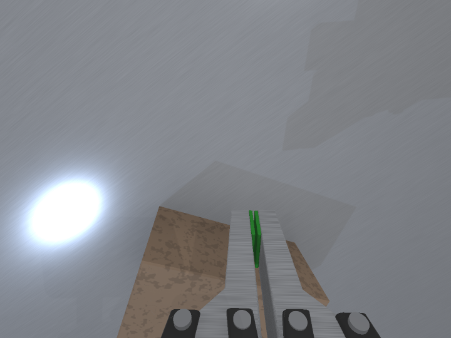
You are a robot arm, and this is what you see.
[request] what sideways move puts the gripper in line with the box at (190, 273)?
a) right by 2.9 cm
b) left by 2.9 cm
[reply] b
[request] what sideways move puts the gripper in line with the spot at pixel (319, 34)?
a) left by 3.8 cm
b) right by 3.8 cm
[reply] b
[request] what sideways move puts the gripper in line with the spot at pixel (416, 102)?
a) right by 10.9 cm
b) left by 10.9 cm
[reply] a
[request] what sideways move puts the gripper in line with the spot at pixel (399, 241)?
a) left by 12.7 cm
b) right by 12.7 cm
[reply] b
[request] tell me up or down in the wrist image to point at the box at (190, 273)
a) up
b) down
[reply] b
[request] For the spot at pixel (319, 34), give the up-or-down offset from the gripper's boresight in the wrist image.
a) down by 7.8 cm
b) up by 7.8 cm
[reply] b
